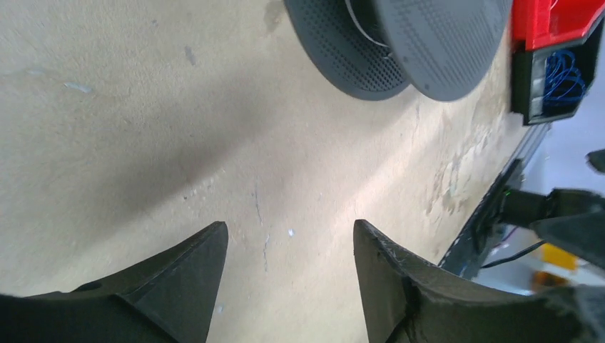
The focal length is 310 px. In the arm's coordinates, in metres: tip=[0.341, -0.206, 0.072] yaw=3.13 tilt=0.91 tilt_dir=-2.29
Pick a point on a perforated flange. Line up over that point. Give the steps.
Perforated flange: at (354, 62)
Where the gripper would land: (232, 199)
Error right in the image ≈ 0.104 m
Error up in the image ≈ 0.093 m
Image right, in the arm's axes = (cos(yaw), sin(yaw)) = (cos(3.13), sin(3.13)) = (-1.000, 0.012)
Image up, in the arm's axes = (-sin(yaw), cos(yaw)) = (-0.012, -1.000)
Move = error right × image right + error up × image up = 0.104 × (-1.000, 0.012) + 0.093 × (-0.012, -1.000) = (-0.105, -0.092) m
New position = tip + move = (0.341, -0.206) + (-0.105, -0.092) = (0.236, -0.298) m
Distance to move = √((-0.105)² + (-0.092)²) = 0.140 m
Already lined up (within 0.02 m)? 0.140 ≥ 0.02, so no
